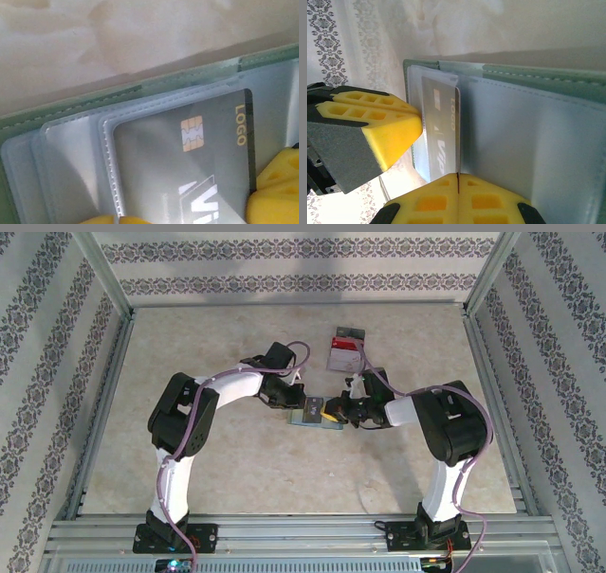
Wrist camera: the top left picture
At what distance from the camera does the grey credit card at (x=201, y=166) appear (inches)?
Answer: The grey credit card at (x=201, y=166) lies at roughly 4.2in from the camera.
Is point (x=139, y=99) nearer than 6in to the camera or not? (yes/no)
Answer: yes
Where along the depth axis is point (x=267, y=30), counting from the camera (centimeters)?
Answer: From the lens, point (x=267, y=30) is about 13.1cm away.
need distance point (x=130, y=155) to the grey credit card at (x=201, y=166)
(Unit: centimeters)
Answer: A straight line from point (x=130, y=155) to the grey credit card at (x=201, y=166) would be 3.0cm long.
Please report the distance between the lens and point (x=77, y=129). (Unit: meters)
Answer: From the lens, point (x=77, y=129) is about 0.082m away.
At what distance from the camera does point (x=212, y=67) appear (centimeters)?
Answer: The camera sees point (x=212, y=67) at a depth of 11.3cm.
